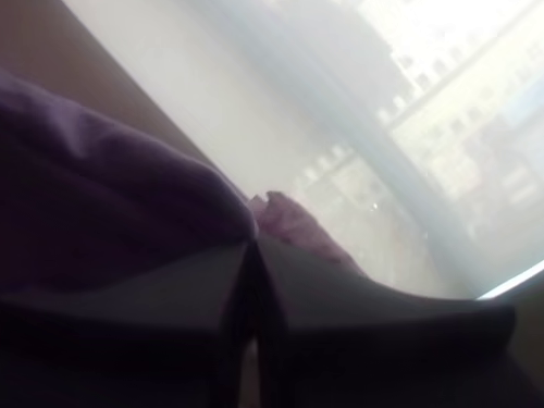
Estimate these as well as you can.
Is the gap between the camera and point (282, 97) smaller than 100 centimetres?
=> yes
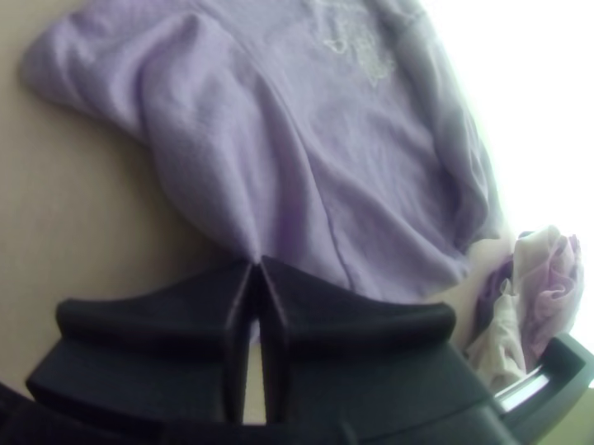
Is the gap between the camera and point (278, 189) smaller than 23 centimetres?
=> yes
